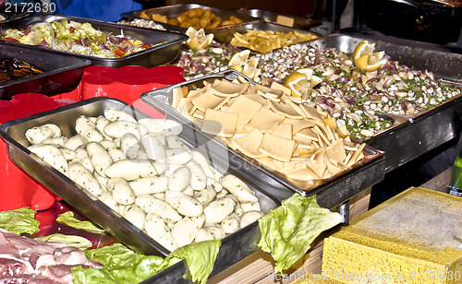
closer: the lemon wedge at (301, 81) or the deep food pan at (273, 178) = deep food pan
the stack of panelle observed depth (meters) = 1.47
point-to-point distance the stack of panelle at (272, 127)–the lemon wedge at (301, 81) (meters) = 0.46
